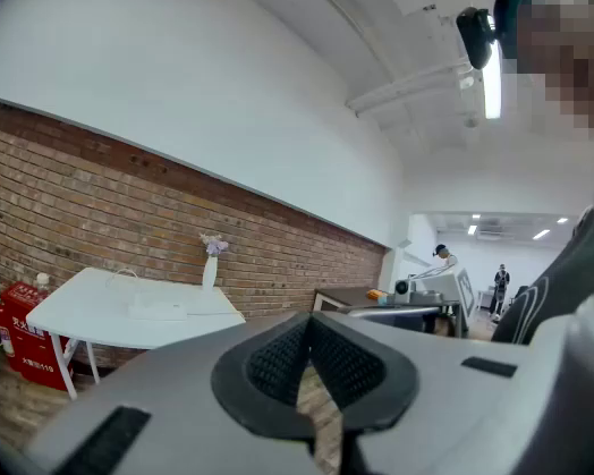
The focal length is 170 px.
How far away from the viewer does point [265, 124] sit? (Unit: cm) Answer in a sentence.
Relative to the camera, point [265, 124] sits at a depth of 104 centimeters.
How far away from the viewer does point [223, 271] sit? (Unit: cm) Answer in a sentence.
Relative to the camera, point [223, 271] sits at a depth of 113 centimeters.
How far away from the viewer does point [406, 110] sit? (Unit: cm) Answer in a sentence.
Relative to the camera, point [406, 110] sits at a depth of 168 centimeters.
